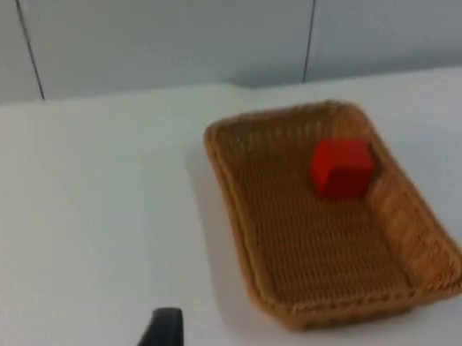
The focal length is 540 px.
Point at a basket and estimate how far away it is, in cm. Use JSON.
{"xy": [325, 262], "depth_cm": 55.2}
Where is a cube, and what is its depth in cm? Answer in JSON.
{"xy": [343, 163], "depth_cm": 58.7}
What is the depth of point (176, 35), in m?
0.797
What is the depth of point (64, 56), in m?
0.788
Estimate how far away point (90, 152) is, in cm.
72.1
